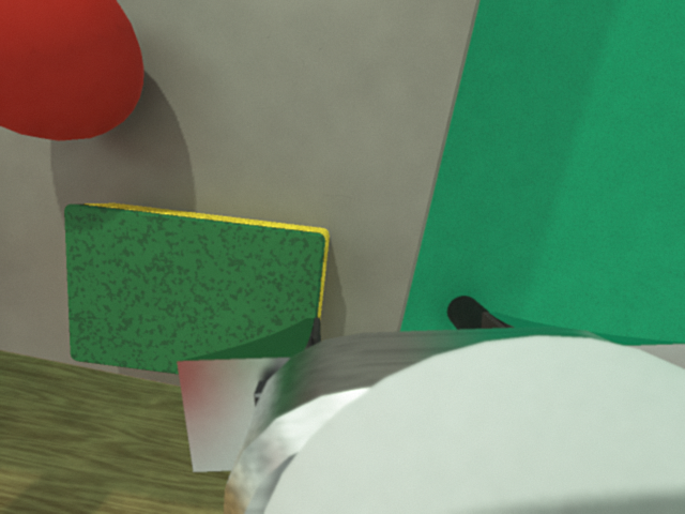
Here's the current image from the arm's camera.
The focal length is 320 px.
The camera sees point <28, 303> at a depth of 7.0 in.
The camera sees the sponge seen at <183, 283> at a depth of 5.6 in.
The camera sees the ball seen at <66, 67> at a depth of 4.2 in.
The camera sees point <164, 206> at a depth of 6.5 in.
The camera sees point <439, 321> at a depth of 35.7 in.
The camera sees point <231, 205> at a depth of 6.4 in.
